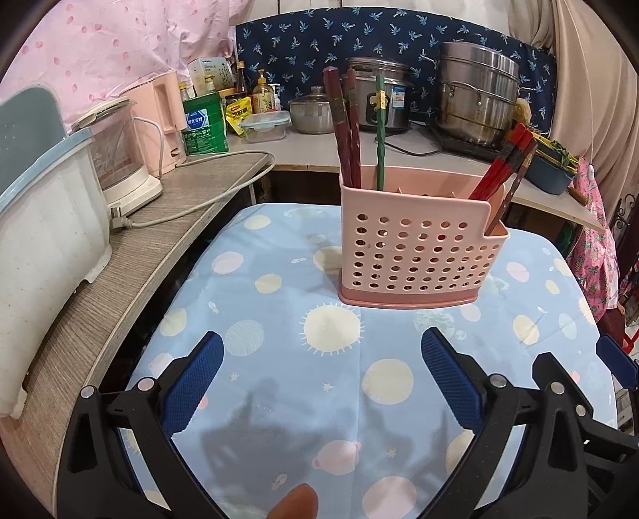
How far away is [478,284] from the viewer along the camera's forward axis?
256mm

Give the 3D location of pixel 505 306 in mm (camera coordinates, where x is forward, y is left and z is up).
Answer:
(260, -252, -64)

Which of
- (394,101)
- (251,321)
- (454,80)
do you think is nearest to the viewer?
(251,321)

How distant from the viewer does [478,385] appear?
2.41 inches

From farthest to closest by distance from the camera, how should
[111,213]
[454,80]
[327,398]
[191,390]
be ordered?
[454,80], [111,213], [327,398], [191,390]

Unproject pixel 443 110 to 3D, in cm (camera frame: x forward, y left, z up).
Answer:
(59.1, -38.3, 46.2)

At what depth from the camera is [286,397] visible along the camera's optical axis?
0.20 metres

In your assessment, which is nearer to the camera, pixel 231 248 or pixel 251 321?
pixel 251 321

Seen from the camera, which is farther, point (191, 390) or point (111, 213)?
point (111, 213)

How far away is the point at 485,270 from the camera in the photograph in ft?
0.79

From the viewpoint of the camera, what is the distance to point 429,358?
99mm

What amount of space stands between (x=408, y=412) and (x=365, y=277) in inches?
5.74

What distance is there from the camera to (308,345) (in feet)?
0.81

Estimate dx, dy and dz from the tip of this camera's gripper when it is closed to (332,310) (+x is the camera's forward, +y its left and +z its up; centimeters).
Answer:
(14.7, -1.4, -2.5)

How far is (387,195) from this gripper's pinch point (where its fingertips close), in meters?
0.11

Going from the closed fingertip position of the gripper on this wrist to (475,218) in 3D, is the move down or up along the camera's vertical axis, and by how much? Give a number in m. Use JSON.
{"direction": "up", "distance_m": 0.071}

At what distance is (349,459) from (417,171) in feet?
0.93

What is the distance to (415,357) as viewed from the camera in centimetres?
22.7

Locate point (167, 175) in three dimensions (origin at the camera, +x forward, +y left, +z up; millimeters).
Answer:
(475, 363, 198)

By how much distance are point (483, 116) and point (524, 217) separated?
33.6cm

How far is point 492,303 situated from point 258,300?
1.004ft

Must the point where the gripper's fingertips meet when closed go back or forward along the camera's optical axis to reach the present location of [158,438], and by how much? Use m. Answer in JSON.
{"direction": "back", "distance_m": 0.091}

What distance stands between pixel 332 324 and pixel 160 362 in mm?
209

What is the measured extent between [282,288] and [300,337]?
0.07 meters

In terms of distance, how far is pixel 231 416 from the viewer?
186 millimetres

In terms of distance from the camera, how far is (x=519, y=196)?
44.0 cm

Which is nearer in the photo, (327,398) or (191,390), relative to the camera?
(191,390)
